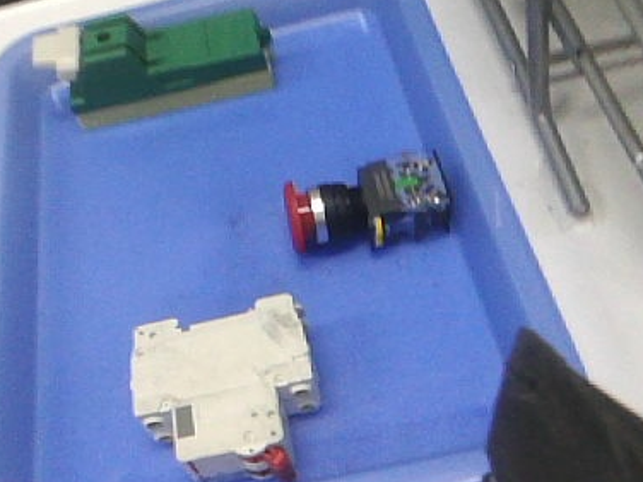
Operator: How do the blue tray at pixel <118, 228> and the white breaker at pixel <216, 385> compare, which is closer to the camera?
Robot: The white breaker
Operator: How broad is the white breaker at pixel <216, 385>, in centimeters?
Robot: 7.5 centimeters
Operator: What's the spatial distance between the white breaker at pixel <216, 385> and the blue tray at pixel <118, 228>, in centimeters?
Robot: 13.6 centimeters
